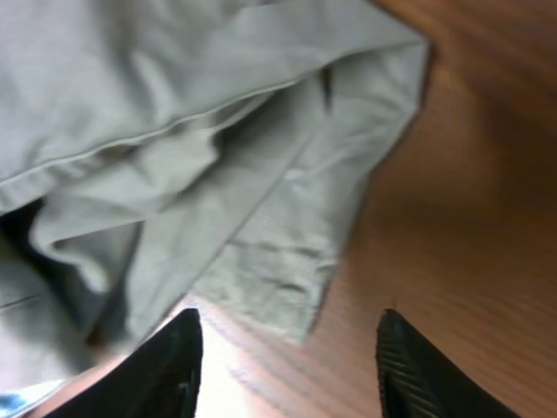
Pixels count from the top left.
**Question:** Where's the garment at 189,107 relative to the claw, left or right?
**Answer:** Easy: left.

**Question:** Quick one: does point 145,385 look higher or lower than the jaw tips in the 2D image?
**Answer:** In the 2D image, point 145,385 appears lower than the jaw tips.

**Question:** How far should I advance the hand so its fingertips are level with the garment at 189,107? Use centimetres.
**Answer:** 5.3 centimeters ahead.

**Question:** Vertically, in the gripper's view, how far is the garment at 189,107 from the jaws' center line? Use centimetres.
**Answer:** A correction of 4.5 centimeters up.

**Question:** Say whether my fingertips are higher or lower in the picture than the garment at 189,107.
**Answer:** The fingertips are lower in the picture.

